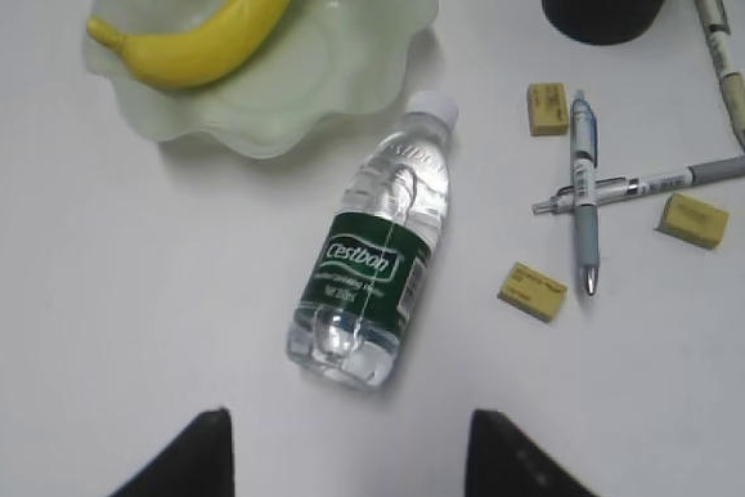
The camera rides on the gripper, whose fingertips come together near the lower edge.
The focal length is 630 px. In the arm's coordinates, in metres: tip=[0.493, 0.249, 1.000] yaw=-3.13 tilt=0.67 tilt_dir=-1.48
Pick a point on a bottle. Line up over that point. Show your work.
Bottle: at (372, 258)
Where the gripper would land: (365, 479)
Gap right in the image ≈ 0.004 m
Gap up in the image ≈ 0.108 m
Image right, in the arm's axes = (cos(yaw), sin(yaw)) = (cos(-3.13), sin(-3.13)) = (-1.000, -0.012)
Image up, in the arm's axes = (-sin(yaw), cos(yaw)) = (0.012, -1.000)
Move = gap right · image right + gap up · image up = 0.004 · (-1.000, -0.012) + 0.108 · (0.012, -1.000) = (-0.003, -0.108) m
New position = tip + move = (0.493, 0.249) + (-0.003, -0.108) = (0.490, 0.141) m
Length of the move = √((-0.003)² + (-0.108)²) = 0.108 m
Lined up before the move (within 0.02 m)? 0.108 ≥ 0.02, so no
